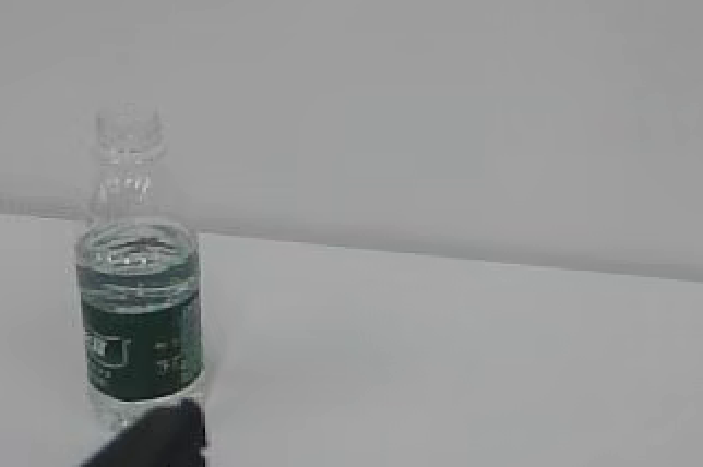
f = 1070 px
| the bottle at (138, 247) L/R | left |
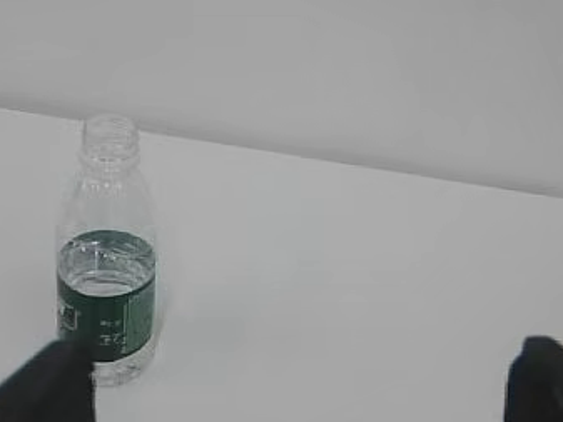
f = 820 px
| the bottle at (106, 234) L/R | left |
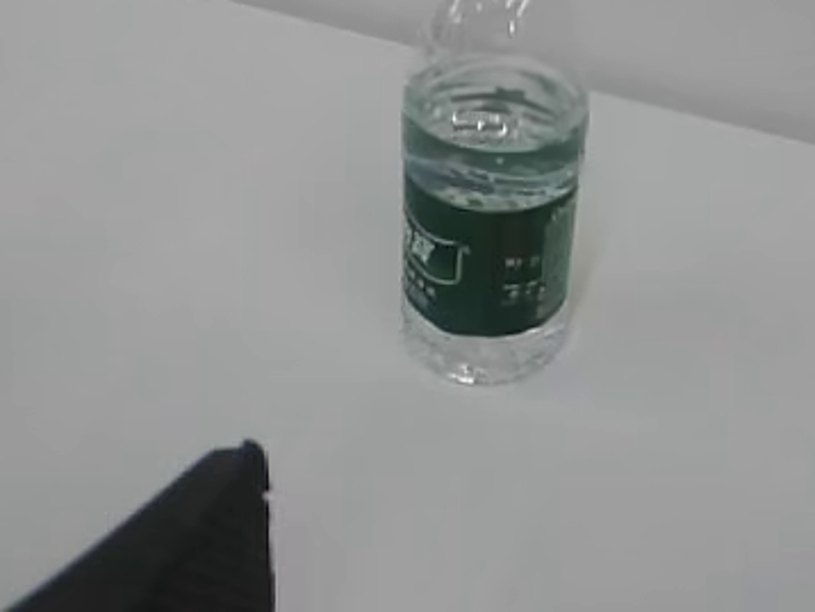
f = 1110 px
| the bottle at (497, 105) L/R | left |
